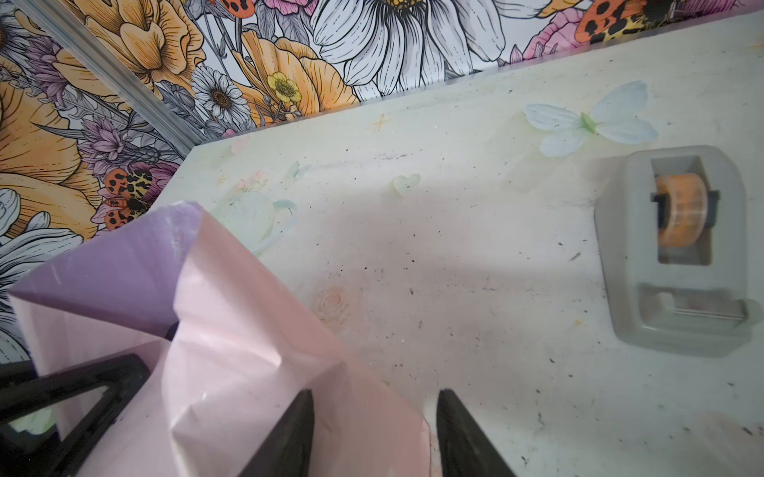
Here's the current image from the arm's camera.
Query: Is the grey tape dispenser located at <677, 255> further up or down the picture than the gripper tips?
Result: The grey tape dispenser located at <677, 255> is further up in the picture.
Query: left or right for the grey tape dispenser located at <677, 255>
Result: The answer is right.
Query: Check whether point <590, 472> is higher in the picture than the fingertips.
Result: No.
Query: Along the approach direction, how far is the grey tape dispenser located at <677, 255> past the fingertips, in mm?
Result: 79 millimeters.
